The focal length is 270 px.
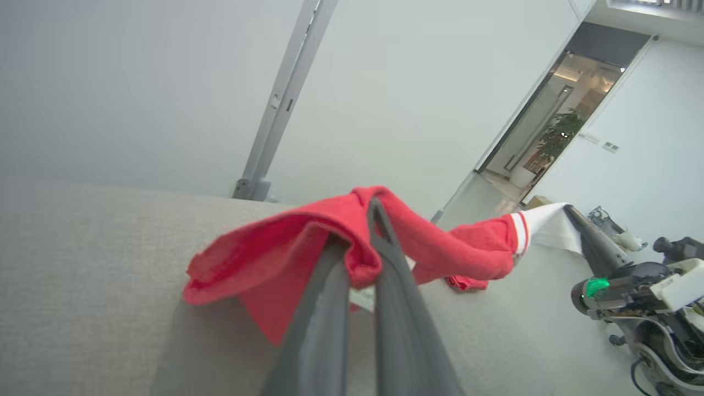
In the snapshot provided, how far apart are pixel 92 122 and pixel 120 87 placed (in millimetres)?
101

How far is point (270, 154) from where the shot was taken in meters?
0.803

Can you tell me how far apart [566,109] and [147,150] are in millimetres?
4624

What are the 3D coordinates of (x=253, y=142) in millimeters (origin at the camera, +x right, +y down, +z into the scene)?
(-276, -131, 749)

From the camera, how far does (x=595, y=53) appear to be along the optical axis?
10.746ft

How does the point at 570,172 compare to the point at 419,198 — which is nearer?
the point at 419,198

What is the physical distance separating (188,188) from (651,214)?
13.784 ft

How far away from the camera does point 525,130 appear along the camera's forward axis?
13.186 ft

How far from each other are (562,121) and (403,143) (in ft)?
12.505

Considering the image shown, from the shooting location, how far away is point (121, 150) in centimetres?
60.6

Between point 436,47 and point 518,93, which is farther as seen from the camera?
point 518,93

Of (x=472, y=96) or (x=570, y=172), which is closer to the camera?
(x=472, y=96)

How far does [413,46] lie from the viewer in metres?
0.810

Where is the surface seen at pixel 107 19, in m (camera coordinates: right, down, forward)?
(-0.455, -0.315, 0.468)

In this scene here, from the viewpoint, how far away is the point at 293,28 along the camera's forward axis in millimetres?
633

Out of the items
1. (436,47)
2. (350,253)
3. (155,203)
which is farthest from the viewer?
(436,47)

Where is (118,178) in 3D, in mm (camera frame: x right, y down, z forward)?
(-575, -25, 638)

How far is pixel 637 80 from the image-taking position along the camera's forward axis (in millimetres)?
2898

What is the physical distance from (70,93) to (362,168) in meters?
0.795

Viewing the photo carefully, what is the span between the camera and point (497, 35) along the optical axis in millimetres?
926

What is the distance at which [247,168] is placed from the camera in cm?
78.8

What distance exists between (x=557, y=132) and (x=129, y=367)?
15.449 feet

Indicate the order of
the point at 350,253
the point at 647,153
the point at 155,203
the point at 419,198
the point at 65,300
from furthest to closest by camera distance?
the point at 647,153, the point at 419,198, the point at 155,203, the point at 65,300, the point at 350,253
